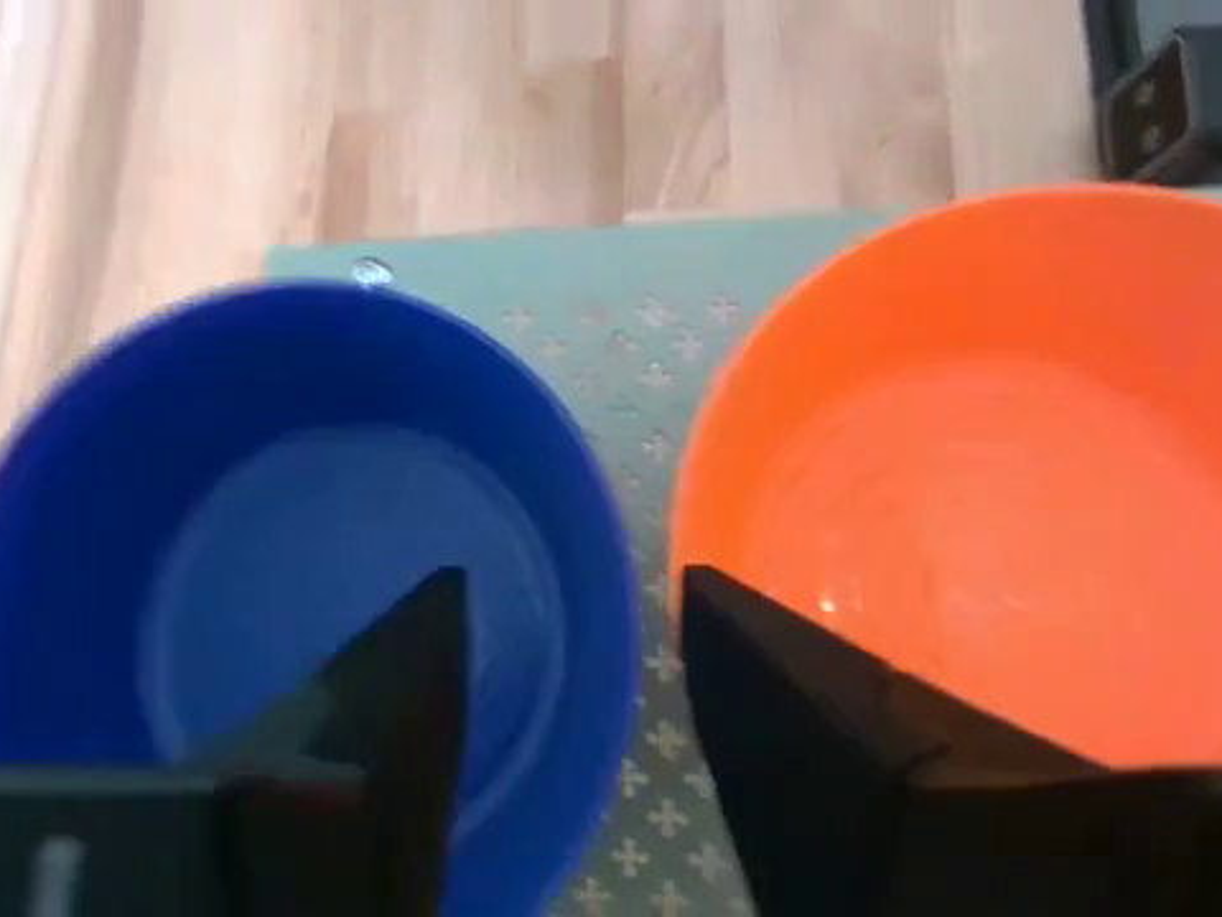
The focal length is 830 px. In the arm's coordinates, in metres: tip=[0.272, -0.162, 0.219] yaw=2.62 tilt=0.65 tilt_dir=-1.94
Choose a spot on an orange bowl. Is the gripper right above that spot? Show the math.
Orange bowl: at (1011, 487)
Where the gripper would land: (601, 677)
Offset right in the picture: about 0.077 m
Offset up in the picture: about 0.026 m
Picture right, in the arm's axes = (cos(yaw), sin(yaw)) = (cos(2.62), sin(2.62)) = (-0.867, 0.498)
Picture up, in the arm's axes = (-sin(yaw), cos(yaw)) = (-0.498, -0.867)
Move = offset right * picture right + offset up * picture up = 0.077 * (-0.867, 0.498) + 0.026 * (-0.498, -0.867) = (-0.080, 0.016) m
New position = tip + move = (0.272, -0.162) + (-0.080, 0.016) = (0.192, -0.146) m
Length of the move = sqrt((-0.080)^2 + 0.016^2) = 0.082 m
Lined up (within 0.02 m)? 0.082 >= 0.02, so no
